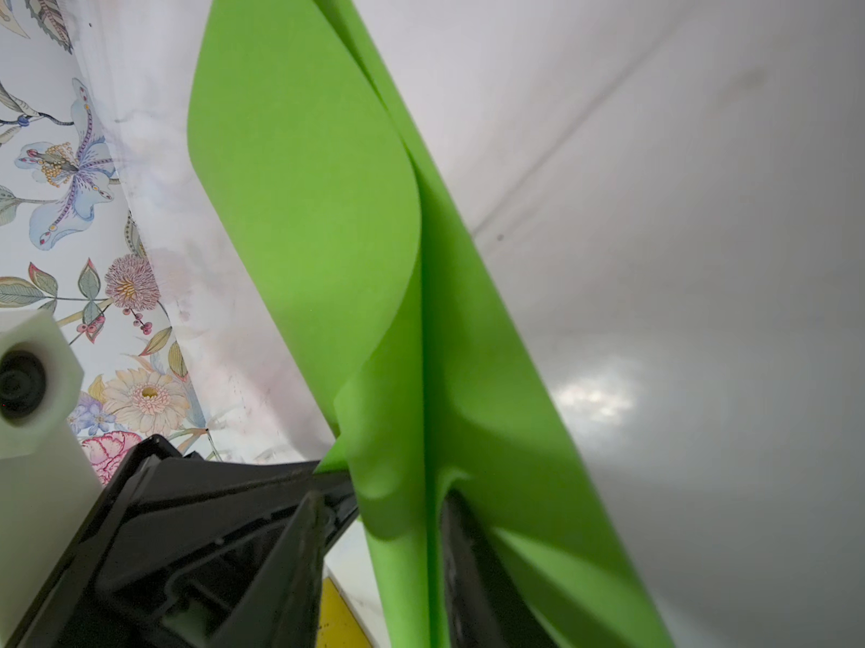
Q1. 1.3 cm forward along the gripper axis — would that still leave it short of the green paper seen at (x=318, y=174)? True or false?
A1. True.

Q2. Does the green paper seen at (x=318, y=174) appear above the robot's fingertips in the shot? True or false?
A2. True.

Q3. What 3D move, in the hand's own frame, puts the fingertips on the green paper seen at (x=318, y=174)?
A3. The hand-frame displacement from the fingertips to the green paper seen at (x=318, y=174) is 1.4 cm to the left, 7.5 cm up and 3.3 cm forward.

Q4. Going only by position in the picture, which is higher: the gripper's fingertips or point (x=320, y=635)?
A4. In the picture, the gripper's fingertips appear higher than point (x=320, y=635).

